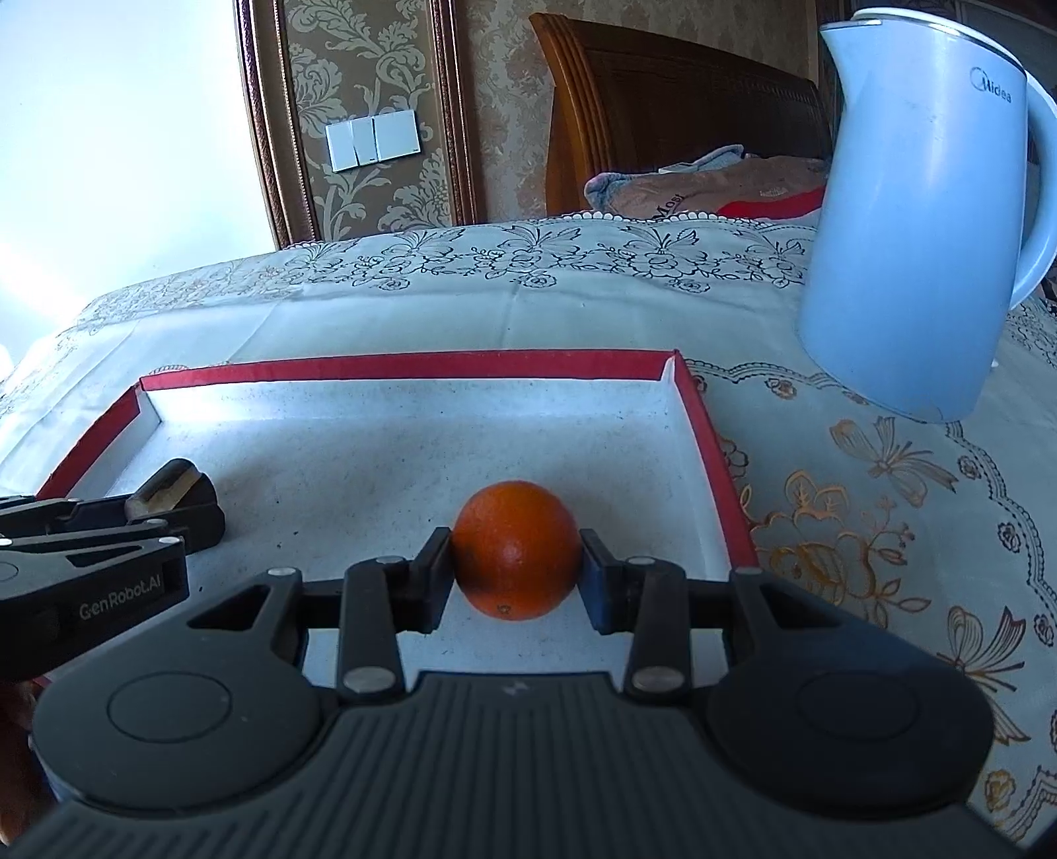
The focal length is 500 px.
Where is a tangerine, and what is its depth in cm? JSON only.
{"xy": [515, 538], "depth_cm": 11.5}
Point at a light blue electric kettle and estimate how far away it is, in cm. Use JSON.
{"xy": [919, 266], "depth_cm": 18.3}
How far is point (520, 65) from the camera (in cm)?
89.2
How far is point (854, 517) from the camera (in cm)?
16.8
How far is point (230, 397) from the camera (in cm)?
24.8
